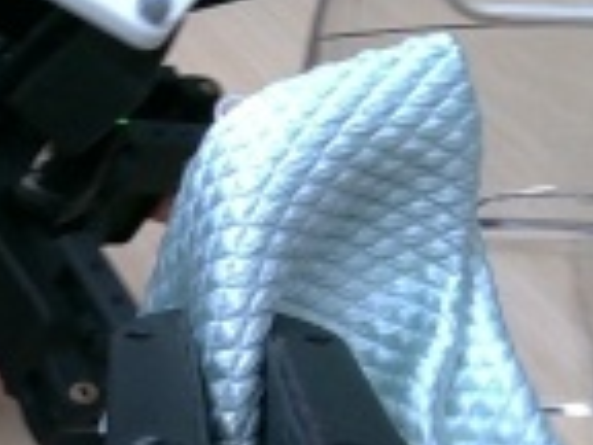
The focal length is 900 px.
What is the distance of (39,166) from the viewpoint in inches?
8.16

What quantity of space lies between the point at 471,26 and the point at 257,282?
0.768 feet

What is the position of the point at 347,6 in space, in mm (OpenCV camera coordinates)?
(15, -68, 302)

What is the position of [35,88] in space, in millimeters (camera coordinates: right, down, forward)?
(-56, -29, 189)

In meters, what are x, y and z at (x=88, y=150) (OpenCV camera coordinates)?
(-0.051, -0.018, 0.219)

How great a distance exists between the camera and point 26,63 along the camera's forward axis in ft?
0.628

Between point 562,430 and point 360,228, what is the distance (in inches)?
8.97

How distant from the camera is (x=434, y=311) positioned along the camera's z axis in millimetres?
108

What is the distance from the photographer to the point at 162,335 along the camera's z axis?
0.092 m

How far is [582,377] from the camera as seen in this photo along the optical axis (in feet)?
1.068

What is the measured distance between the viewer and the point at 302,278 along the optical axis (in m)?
0.101

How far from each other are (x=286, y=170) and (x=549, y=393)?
0.806 ft

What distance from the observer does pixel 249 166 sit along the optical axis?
97 mm

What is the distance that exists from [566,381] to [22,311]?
0.203m

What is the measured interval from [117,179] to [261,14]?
31.5cm

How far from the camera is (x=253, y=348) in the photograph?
0.305 feet

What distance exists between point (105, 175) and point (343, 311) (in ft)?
0.444

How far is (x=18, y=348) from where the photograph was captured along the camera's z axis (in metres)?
0.195
